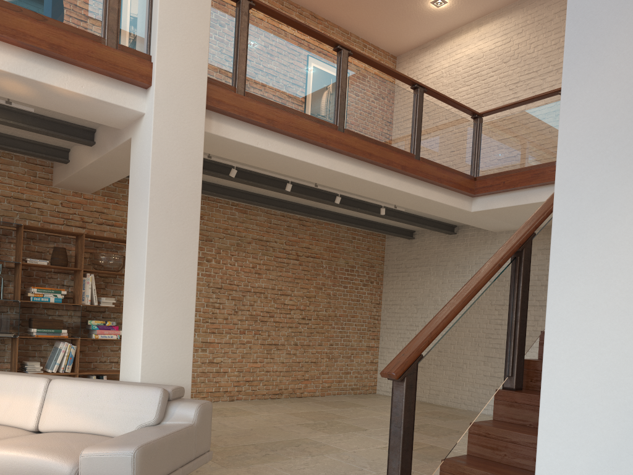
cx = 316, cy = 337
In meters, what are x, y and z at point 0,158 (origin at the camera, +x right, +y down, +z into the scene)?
(-3.62, -2.06, 6.18)

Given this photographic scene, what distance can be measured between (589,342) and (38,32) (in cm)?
404

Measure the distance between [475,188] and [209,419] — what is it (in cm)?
485

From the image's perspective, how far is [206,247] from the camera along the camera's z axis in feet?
25.9

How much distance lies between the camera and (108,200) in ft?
22.9

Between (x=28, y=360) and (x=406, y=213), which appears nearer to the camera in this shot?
(x=28, y=360)

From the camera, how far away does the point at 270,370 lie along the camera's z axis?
28.7 feet

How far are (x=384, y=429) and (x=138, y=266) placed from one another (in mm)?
3720

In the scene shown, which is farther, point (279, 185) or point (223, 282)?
point (223, 282)

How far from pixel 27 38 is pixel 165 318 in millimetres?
2133

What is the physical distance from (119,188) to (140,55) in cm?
311

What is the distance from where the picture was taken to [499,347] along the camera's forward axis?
3.24 m

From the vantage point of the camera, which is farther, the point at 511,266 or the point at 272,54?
the point at 272,54

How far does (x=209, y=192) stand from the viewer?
708cm

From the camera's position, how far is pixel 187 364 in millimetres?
4501

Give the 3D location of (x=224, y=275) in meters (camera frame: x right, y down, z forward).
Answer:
(-1.38, -0.94, 8.10)

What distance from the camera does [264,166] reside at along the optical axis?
18.4 feet

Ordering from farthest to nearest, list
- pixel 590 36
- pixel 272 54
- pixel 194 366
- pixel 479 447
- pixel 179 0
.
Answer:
pixel 194 366, pixel 272 54, pixel 179 0, pixel 479 447, pixel 590 36

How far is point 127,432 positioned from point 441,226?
659cm

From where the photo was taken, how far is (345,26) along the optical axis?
9260 mm

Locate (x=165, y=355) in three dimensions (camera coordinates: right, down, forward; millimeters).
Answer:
(-1226, 145, 4372)

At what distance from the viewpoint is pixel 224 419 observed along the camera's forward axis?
6.80m

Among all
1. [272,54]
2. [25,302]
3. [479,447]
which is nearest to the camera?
[479,447]
